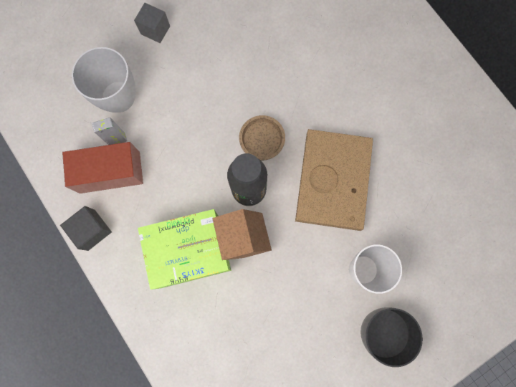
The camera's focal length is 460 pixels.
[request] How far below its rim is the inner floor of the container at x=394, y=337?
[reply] Approximately 3.6 centimeters
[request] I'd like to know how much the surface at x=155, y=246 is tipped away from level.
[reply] Approximately 0°
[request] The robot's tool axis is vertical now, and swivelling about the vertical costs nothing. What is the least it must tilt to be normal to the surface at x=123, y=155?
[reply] Approximately 0°
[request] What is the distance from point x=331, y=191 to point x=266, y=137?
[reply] Approximately 10.8 centimeters
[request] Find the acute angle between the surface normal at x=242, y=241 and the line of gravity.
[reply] Approximately 18°
